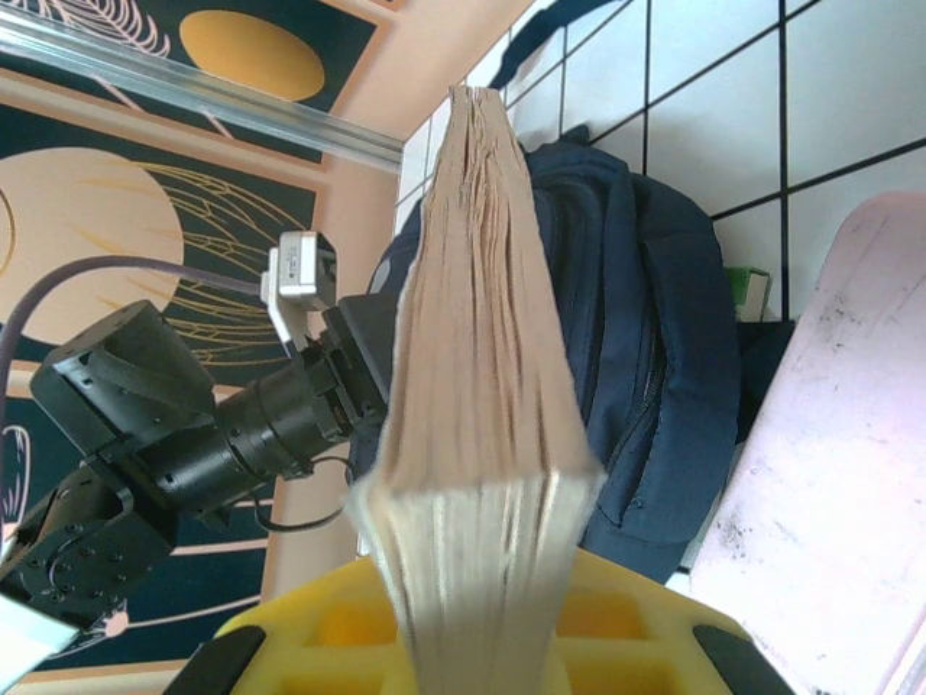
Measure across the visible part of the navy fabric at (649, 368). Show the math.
Real size ≈ 22.3 cm
Opposite edges: (619, 161), (678, 564)
Apparent size = √((678 − 619)² + (564 − 161)²) = 407 px
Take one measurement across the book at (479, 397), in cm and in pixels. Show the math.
Real size ≈ 2.0 cm
Opposite edges: (393, 376), (581, 423)
Apparent size = √((581 − 393)² + (423 − 376)²) = 194 px
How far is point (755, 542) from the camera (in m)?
0.248
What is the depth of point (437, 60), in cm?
69.6
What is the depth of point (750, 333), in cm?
28.8
